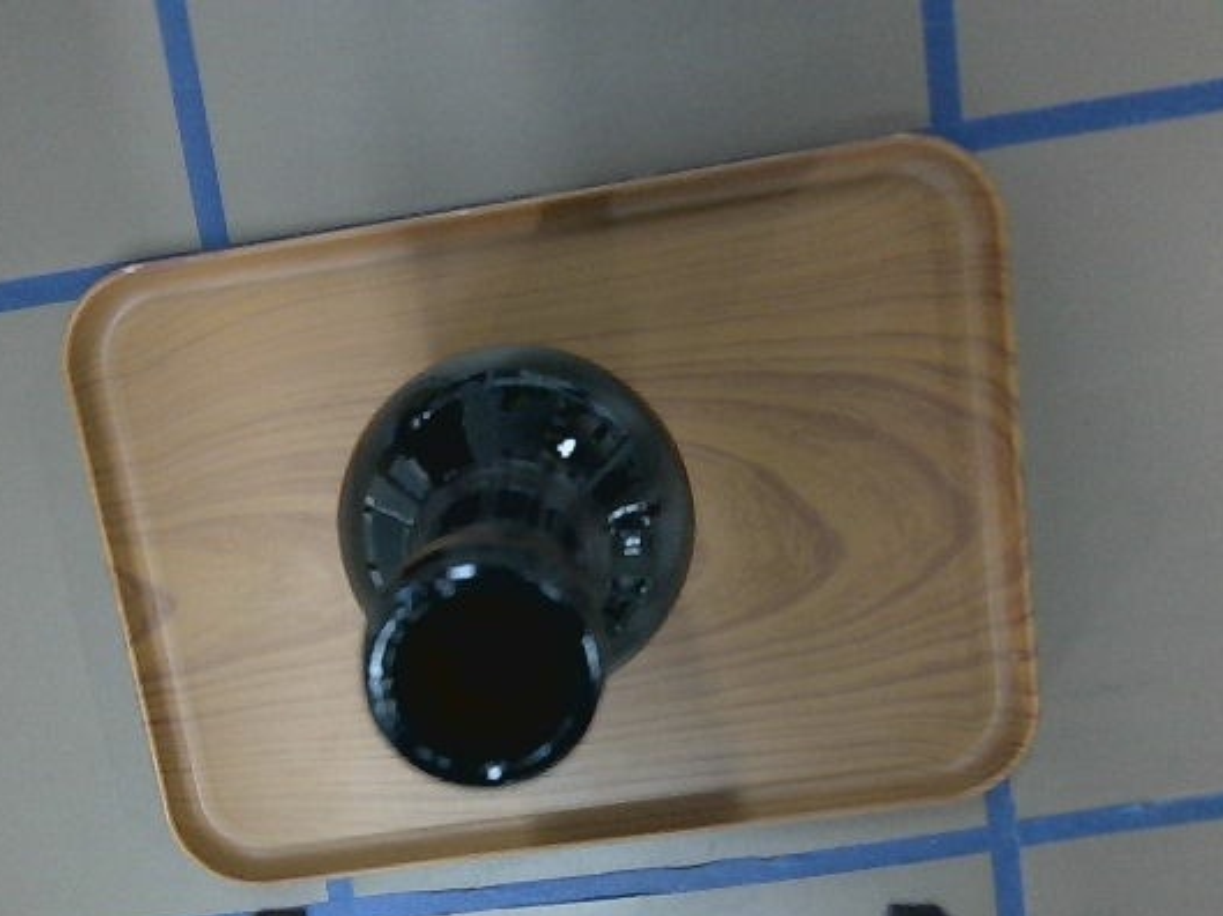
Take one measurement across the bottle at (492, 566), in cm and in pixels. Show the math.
True size ≈ 7.2 cm
Endpoints: (352, 589), (692, 534)
Apparent size = √((692 - 352)² + (589 - 534)²) = 344 px
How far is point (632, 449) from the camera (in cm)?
20.9
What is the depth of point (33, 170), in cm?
35.9
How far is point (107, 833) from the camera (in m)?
0.403
